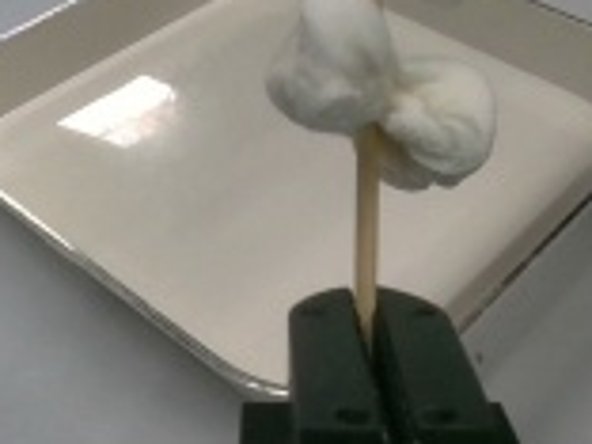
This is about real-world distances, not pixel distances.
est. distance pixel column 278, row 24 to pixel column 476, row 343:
132 millimetres.
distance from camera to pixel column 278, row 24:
266 millimetres.
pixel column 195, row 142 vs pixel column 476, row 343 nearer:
Pixel column 476, row 343.
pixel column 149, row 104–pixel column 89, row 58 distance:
26 millimetres.
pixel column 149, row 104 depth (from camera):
236 millimetres.
